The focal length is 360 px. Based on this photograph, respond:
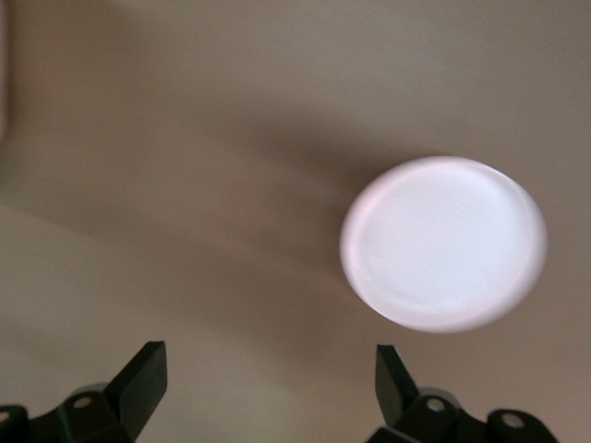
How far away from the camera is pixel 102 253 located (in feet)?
1.420

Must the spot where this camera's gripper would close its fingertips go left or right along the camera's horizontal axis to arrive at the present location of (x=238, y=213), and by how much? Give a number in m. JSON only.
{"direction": "left", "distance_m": 0.054}

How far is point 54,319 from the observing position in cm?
48.1

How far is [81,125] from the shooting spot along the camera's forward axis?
1.249ft

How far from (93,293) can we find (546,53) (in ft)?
1.808

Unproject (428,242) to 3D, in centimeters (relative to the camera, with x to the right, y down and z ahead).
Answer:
(13.6, 2.0, 37.1)

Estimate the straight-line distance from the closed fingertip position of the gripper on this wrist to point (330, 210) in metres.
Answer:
0.228

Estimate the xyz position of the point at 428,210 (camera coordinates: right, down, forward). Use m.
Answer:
(0.131, -0.012, 0.360)

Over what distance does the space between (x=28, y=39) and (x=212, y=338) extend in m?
0.383

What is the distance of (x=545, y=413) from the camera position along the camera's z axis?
1.387 feet

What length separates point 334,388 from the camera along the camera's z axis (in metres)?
0.454

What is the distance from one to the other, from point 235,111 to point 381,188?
0.163 m

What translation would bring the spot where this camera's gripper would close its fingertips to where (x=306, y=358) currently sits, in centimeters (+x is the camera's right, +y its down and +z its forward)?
(2.1, 10.9, 28.1)

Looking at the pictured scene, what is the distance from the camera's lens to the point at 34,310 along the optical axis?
480mm

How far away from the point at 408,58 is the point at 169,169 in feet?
0.859

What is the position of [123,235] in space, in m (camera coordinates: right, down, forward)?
(-0.207, 0.015, 0.421)

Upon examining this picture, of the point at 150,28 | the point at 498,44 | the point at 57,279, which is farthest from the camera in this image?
the point at 57,279

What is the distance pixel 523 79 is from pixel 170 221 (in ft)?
1.234

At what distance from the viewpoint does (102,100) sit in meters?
0.368

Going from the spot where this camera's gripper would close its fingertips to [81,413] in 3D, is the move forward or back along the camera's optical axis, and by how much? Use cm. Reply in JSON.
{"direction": "back", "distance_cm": 6.3}

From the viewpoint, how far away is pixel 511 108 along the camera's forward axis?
31.9 cm

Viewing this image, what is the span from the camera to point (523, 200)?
331mm

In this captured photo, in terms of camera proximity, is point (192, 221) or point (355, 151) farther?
point (192, 221)

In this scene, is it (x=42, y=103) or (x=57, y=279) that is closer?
(x=42, y=103)

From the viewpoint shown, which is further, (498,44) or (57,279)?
(57,279)

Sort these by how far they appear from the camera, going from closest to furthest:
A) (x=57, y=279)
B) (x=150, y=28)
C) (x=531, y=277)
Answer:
1. (x=150, y=28)
2. (x=531, y=277)
3. (x=57, y=279)

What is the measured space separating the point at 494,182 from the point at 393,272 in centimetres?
13.4
